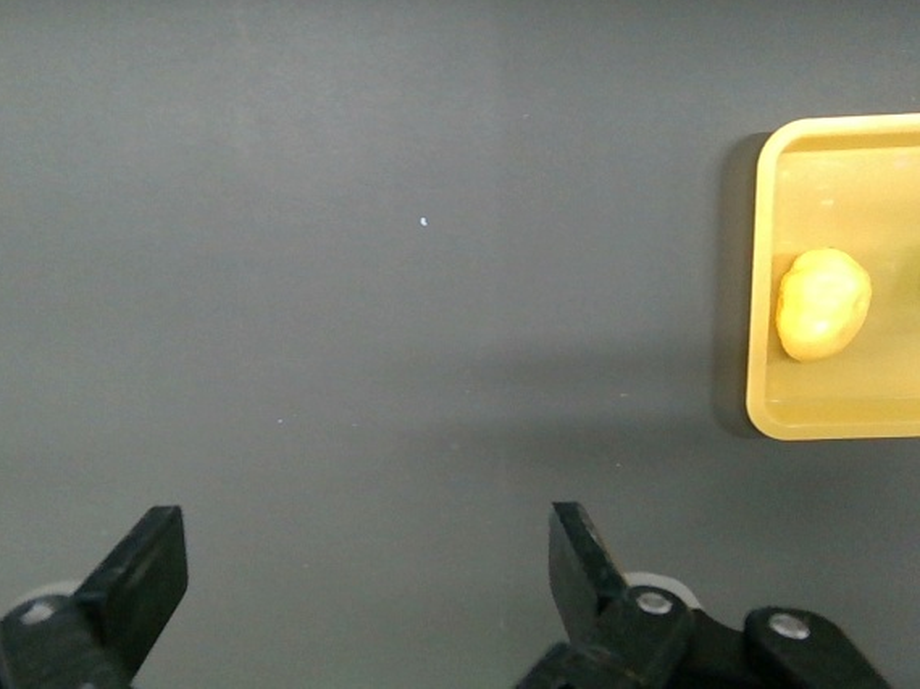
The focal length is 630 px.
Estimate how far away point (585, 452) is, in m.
0.559
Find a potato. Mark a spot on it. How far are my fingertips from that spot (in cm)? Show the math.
Where the fingertips would meet: pixel (369, 545), depth ≈ 16.4 cm
Potato: pixel (823, 302), depth ≈ 48.5 cm
Ahead = object depth - fingertip depth = 48.5 - 16.4 = 32.1 cm
Right of the fingertips ≈ 33.5 cm
Down from the fingertips ≈ -6.7 cm
Straight-line distance = sqrt(ahead^2 + right^2 + down^2) = sqrt(32.1^2 + 33.5^2 + (-6.7)^2) = 46.9 cm
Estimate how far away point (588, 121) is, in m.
0.514
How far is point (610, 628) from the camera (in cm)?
10.0
